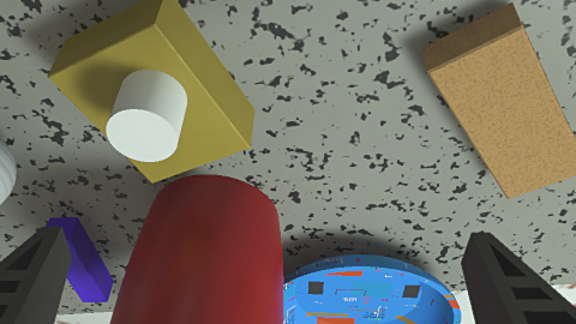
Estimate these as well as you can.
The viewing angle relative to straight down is 45 degrees.
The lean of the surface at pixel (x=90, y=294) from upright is 90 degrees.
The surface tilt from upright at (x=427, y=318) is 47 degrees.
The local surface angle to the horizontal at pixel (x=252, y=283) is 88 degrees.
